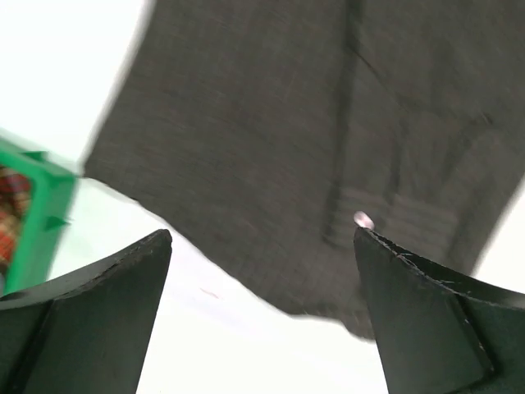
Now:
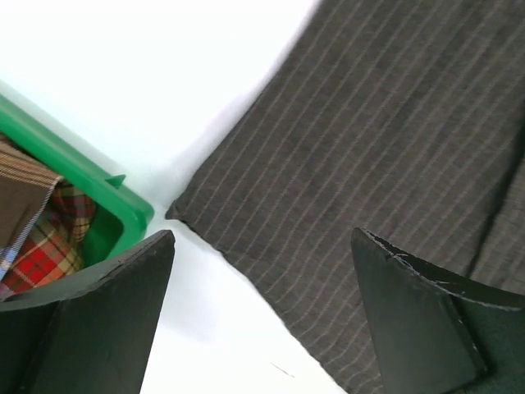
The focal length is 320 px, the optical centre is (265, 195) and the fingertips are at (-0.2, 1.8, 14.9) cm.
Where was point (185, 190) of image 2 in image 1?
[92, 152]
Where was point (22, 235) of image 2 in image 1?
out of view
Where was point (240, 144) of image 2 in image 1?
[128, 105]
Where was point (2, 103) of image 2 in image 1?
out of view
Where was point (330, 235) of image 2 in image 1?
[218, 166]
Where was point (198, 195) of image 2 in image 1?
[104, 154]
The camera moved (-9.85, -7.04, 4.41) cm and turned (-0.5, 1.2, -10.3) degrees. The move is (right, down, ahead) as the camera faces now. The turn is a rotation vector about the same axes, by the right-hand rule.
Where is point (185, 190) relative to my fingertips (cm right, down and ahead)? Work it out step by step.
Match in image 1: (92, 152)
Lens distortion: small
Without the rotation = (92, 152) rotated by (0.5, -1.2, 10.3) degrees = (94, 117)
Disparity in x = 94 - 185 = -91 px
Pixels from centre = 94 - 265 = -171 px
Depth = (focal length · move right - pixels from centre · move ahead) / disparity = (320 · (-9.85) - (-171) · 4.41) / (-91) = (-3152 - (-754.11)) / (-91) = -2397.89 / (-91) = 26.4 cm
Right of the camera = (x - centre x) · depth / focal length = (185 - 265) · 26.4 / 320 = -6.6 cm
Down from the camera = (y - centre y) · depth / focal length = (190 - 195) · 26.4 / 320 = -0.4 cm
Offset = (right, down, depth) - fingertips = (-6.6, -0.4, 26.4) - (-0.2, 1.8, 14.9) = (-6.4, -2.2, 11.5) cm
Between the fingers? no
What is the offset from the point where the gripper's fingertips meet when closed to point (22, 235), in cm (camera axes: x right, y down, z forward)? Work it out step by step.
Match in image 1: out of view, so can't triangulate
Depth by eye ≈ 19.4 cm
Right of the camera ≈ -14.9 cm
Down from the camera ≈ 2.5 cm
Offset = (right, down, depth) - fingertips = (-14.9, 2.5, 19.4) - (-0.2, 1.8, 14.9) = (-14.7, 0.7, 4.5) cm
Between the fingers? no
